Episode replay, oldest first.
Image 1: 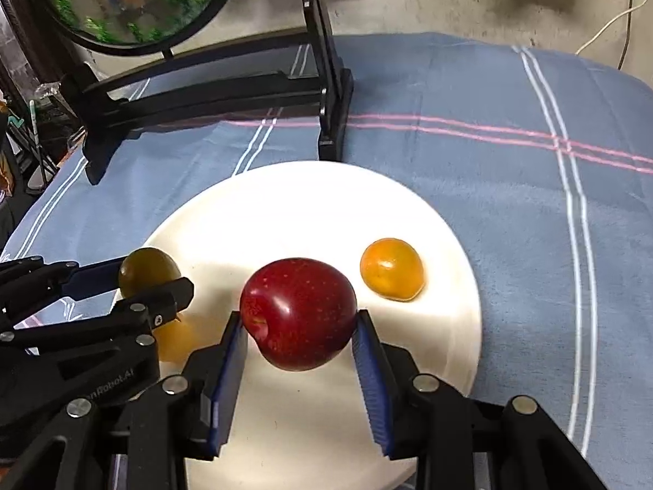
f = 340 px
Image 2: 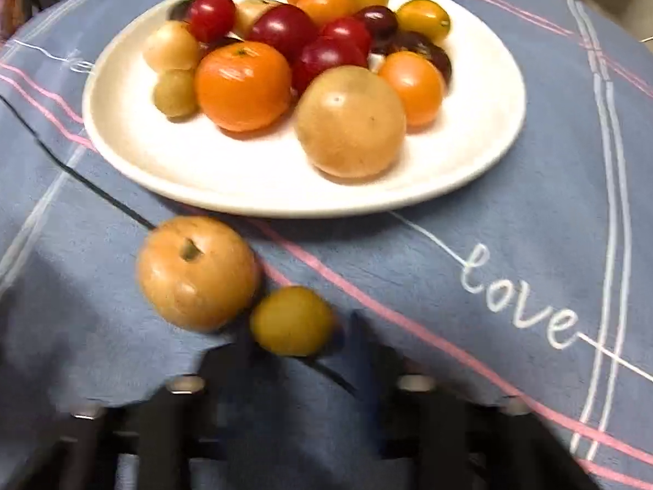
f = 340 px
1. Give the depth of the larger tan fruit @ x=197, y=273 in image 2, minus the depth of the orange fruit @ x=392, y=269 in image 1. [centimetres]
-8.5 centimeters.
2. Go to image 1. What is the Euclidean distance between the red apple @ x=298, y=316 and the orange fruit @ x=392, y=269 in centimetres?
11.1 centimeters.
